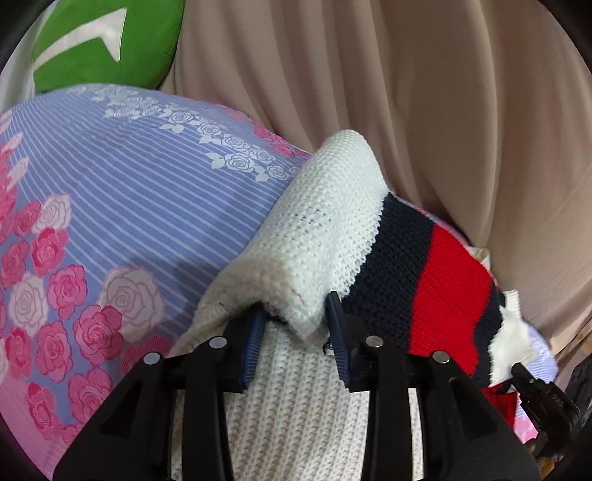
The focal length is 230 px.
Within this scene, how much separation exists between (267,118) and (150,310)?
306mm

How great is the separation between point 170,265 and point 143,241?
27 mm

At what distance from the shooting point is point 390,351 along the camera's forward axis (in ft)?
0.22

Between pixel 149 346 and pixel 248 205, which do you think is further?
pixel 248 205

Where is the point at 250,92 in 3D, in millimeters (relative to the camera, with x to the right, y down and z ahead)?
(-68, -222, 280)

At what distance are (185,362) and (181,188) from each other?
0.14m

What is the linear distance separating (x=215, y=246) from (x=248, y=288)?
65 millimetres

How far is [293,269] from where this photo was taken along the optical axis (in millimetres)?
101

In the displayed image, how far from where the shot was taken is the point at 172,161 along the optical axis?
0.17 m

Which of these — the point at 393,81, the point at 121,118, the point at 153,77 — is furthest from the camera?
the point at 153,77

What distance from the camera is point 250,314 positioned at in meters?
0.09

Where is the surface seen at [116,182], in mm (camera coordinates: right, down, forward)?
(-141, -47, 132)

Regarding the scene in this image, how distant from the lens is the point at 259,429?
0.07 m

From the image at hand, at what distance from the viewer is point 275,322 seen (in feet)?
0.34

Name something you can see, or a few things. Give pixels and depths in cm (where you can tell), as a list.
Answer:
- green cushion (111, 41)
- beige curtain (426, 93): 18.6 cm
- bed sheet (122, 207): 12.9 cm

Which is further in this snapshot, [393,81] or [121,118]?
[393,81]

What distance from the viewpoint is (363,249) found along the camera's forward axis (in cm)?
14.1

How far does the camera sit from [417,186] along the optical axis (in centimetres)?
29.9
